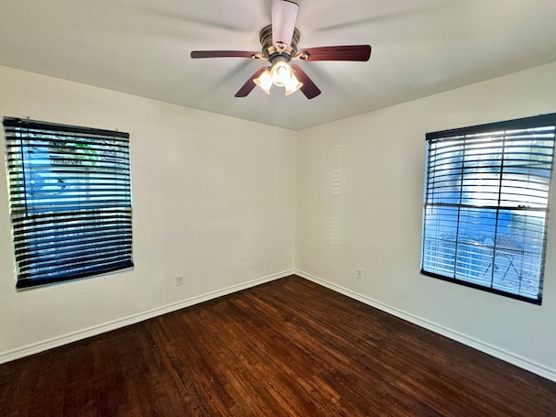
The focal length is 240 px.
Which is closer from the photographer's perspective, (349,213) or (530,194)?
(530,194)

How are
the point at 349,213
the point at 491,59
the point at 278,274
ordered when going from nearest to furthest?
the point at 491,59, the point at 349,213, the point at 278,274

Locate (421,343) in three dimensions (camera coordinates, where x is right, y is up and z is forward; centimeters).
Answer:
(139, -131, 233)

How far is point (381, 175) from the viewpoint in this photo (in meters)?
2.91

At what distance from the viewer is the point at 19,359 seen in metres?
1.99

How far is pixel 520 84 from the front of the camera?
1991mm

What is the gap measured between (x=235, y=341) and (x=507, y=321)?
2440 mm

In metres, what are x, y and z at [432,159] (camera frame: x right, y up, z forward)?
(1.63, 0.51, 2.52)

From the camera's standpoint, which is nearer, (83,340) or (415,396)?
(415,396)

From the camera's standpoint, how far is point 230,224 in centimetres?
329

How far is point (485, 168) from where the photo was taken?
218cm

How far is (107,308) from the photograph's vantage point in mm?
2421

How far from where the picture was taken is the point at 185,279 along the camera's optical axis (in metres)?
2.92

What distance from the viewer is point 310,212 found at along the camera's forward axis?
3833 millimetres

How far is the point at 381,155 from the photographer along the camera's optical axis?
290cm

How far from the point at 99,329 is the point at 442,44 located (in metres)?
3.85

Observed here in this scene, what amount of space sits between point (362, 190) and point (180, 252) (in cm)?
243

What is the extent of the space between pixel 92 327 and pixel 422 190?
372cm

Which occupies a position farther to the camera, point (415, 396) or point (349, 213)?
point (349, 213)

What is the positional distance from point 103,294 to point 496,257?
3796 millimetres

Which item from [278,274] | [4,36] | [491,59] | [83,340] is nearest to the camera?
[4,36]

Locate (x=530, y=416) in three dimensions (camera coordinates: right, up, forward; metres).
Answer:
(1.67, -1.38, 1.61)

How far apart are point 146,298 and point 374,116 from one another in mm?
3461
